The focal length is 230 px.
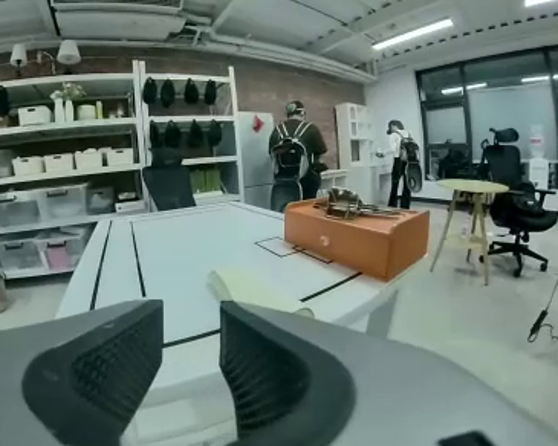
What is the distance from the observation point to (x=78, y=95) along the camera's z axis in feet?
4.201

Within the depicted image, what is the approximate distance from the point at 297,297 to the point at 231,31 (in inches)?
144.46

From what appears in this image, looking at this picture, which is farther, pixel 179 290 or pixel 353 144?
pixel 353 144

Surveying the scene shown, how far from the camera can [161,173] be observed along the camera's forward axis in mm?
1526

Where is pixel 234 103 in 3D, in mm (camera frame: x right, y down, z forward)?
(-403, -1245, 2175)

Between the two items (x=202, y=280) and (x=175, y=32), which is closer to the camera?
(x=202, y=280)

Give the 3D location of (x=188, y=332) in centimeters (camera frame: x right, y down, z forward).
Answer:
(-9.1, 12.5, 23.4)

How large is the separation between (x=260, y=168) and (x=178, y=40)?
6.276 feet

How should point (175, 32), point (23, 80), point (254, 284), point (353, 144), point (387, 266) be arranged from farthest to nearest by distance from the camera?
point (353, 144) > point (175, 32) > point (23, 80) > point (387, 266) > point (254, 284)

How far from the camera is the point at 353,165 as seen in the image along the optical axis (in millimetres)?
4288

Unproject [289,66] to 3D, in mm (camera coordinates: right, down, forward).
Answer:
(336, -2587, 3460)

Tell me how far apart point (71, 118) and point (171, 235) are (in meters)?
1.876

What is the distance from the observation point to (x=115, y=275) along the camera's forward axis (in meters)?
0.327

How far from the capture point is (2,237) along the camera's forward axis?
3.482ft

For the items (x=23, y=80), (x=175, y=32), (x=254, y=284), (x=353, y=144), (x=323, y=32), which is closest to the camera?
(x=254, y=284)

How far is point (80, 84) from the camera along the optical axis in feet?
4.150

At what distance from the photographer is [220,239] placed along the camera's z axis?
1.781 feet

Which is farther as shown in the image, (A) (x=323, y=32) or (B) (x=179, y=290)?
(A) (x=323, y=32)

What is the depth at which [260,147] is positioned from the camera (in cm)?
255.8

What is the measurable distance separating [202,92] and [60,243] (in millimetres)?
2072

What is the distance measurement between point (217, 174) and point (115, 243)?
6.875 feet

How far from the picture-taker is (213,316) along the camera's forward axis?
0.266 m

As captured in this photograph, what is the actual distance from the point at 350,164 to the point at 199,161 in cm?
305.8
